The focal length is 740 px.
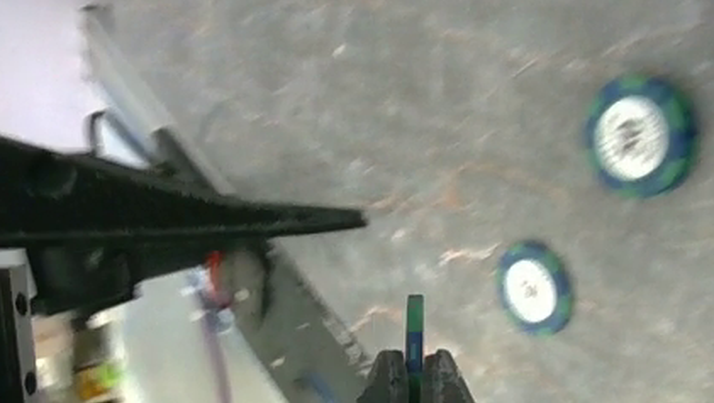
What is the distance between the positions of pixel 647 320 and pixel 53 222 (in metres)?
0.198

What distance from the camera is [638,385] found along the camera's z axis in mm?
258

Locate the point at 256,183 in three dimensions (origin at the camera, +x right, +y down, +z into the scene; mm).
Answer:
(-66, -11, 512)

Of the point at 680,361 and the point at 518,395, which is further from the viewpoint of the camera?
the point at 518,395

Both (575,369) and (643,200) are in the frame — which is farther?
(575,369)

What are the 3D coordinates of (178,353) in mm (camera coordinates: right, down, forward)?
(-181, 157, 761)

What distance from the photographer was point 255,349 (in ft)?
1.844

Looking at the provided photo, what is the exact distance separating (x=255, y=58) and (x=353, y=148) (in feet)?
0.378

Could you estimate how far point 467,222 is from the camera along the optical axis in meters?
0.327

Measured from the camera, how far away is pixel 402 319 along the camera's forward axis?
0.389 m

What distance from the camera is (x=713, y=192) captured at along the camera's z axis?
22.0 cm

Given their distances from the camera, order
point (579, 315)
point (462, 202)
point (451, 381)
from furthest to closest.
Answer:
point (462, 202)
point (579, 315)
point (451, 381)

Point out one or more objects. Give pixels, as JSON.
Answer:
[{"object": "teal chip", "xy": [414, 315]}]

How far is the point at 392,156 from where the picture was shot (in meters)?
0.367

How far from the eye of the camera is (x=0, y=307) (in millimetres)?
180

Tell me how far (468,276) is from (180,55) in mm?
338

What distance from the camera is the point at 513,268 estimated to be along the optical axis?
0.304 m

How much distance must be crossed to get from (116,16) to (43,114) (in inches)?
7.12
